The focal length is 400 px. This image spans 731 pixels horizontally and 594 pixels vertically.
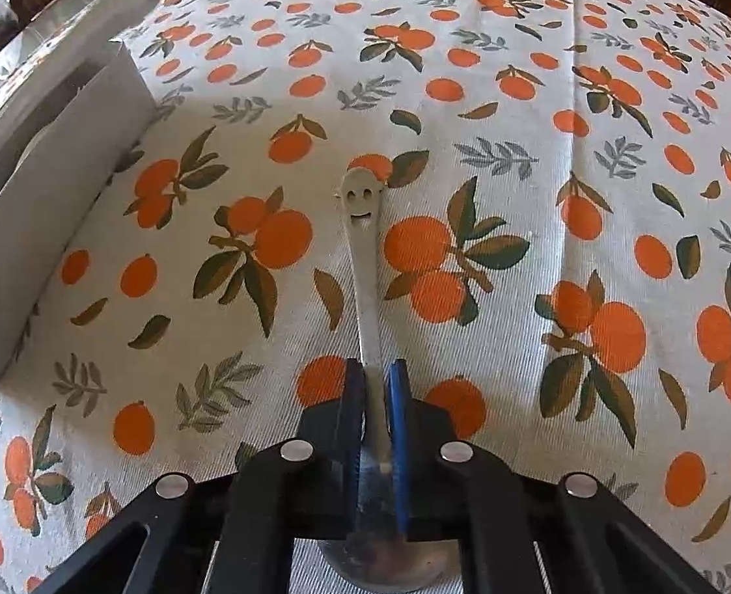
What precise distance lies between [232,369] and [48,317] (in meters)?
0.12

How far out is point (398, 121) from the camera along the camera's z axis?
183 millimetres

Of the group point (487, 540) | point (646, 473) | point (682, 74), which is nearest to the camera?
point (487, 540)

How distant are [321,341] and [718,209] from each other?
0.687 feet

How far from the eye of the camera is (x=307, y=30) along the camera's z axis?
0.772ft

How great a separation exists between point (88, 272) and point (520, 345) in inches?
7.75

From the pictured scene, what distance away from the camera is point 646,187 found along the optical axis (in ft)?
0.51

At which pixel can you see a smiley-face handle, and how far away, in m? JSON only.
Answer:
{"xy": [361, 252], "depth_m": 0.153}

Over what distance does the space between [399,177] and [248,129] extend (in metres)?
0.09

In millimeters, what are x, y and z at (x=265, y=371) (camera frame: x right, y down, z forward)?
(-35, 27, 138)

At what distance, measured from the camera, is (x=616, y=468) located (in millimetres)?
110

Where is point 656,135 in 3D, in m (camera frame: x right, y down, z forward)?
(0.165, -0.089, 0.169)

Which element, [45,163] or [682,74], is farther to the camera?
[682,74]

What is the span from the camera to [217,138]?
0.19 metres

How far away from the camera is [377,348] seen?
0.437 ft

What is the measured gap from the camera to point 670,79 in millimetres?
193

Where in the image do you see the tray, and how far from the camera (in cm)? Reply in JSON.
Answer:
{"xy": [51, 175], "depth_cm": 15.1}

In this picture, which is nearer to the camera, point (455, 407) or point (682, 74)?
point (455, 407)

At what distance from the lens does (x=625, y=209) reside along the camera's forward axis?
0.15m
